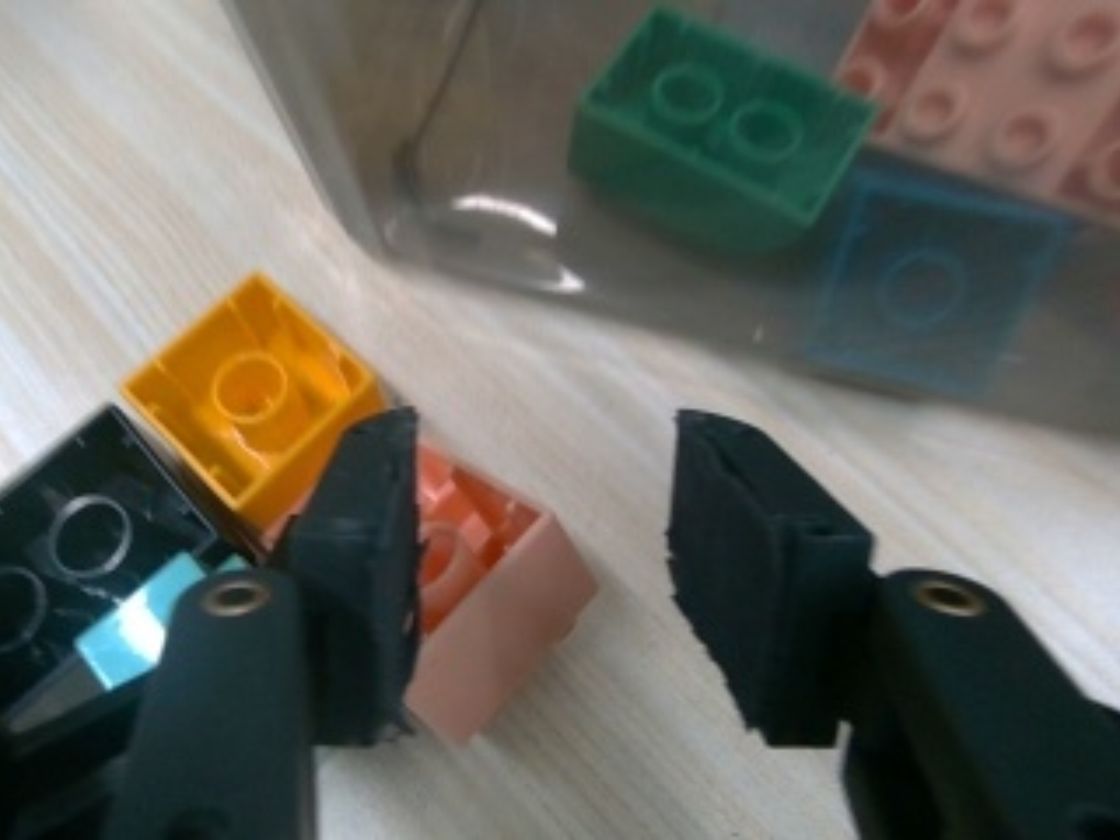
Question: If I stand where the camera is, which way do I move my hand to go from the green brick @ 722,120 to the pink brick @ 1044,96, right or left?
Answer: right

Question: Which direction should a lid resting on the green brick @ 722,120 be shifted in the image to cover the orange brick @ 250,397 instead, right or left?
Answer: left

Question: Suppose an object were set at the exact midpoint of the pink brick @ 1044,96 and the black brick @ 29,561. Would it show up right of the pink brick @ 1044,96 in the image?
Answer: no

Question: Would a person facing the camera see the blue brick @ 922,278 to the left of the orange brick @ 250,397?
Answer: yes

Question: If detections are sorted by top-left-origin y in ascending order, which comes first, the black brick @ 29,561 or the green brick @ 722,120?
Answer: the green brick

